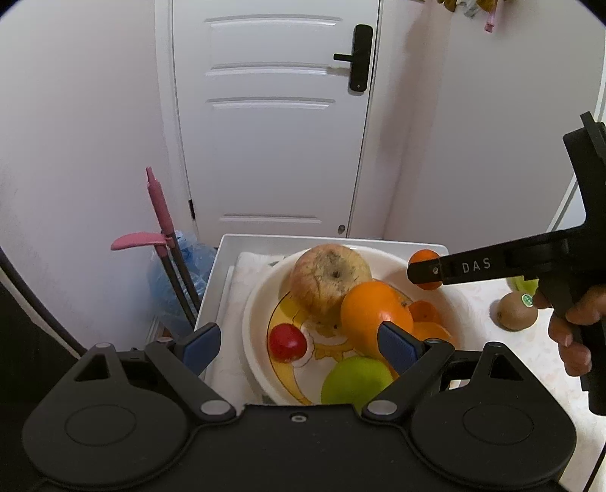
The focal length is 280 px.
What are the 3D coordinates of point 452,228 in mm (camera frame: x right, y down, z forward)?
(463, -101, 767)

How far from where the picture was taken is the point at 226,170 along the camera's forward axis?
115.8 cm

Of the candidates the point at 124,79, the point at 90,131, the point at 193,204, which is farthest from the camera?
the point at 193,204

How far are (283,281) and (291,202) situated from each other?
104.7cm

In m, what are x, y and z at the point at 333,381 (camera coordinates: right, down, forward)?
(0.023, 0.081, 0.178)

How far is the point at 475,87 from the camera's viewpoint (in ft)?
1.78

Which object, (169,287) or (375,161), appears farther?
(375,161)

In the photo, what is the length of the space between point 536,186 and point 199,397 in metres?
0.63

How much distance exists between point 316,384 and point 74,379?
0.624 ft

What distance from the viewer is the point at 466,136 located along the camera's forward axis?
63.8cm

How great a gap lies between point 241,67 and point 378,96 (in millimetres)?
532

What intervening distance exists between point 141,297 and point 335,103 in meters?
1.04

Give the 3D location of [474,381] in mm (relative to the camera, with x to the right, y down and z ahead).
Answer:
(50, 34, 65)

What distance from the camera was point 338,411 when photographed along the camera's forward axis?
0.06 metres

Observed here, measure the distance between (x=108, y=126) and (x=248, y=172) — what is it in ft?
2.12

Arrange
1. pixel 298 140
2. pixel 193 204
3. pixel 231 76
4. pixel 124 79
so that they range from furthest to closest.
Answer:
1. pixel 193 204
2. pixel 298 140
3. pixel 231 76
4. pixel 124 79

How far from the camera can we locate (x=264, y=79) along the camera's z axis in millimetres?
896

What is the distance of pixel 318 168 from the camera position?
116.1 cm

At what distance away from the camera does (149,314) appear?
98.6 centimetres

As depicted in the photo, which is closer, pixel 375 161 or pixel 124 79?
pixel 124 79

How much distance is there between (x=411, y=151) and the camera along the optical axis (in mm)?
1028

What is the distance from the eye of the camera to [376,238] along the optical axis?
143.3 centimetres

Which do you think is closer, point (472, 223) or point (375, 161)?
point (472, 223)
